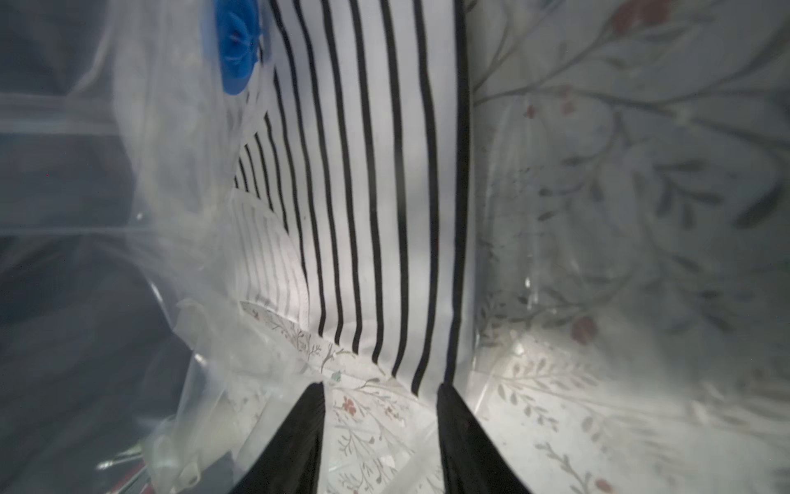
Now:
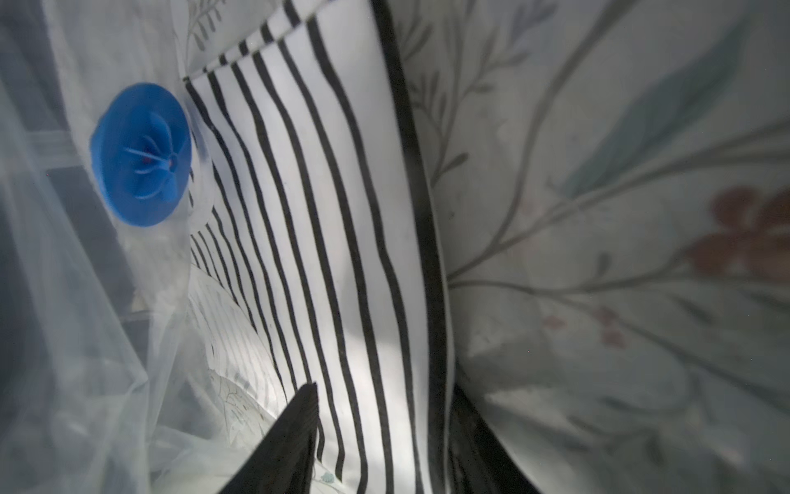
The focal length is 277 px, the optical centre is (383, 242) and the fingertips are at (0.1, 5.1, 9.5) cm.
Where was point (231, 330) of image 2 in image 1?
[259, 246]
